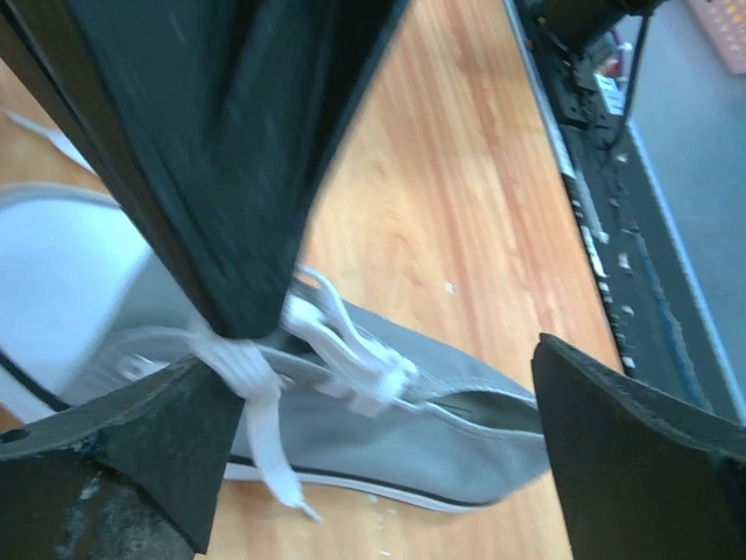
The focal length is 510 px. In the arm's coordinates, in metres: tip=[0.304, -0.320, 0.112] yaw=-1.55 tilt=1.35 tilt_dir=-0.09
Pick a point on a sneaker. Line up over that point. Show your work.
Sneaker: pixel (62, 314)
Where the gripper would land: (348, 369)
Error right in the picture ≈ -0.091 m
Error up in the picture ≈ 0.011 m
Picture right, in the arm's axes = (cos(yaw), sin(yaw)) = (cos(-1.55), sin(-1.55)) = (0.021, -1.000)
Picture up, in the arm's axes = (-sin(yaw), cos(yaw)) = (1.000, 0.021)
Move = error right · picture right + error up · picture up = -0.091 · (0.021, -1.000) + 0.011 · (1.000, 0.021) = (0.009, 0.091) m
New position = tip + move = (0.304, -0.320) + (0.009, 0.091) = (0.313, -0.229) m
Distance to move = √(0.009² + 0.091²) = 0.091 m
Lined up already (within 0.02 m)? 0.091 ≥ 0.02, so no
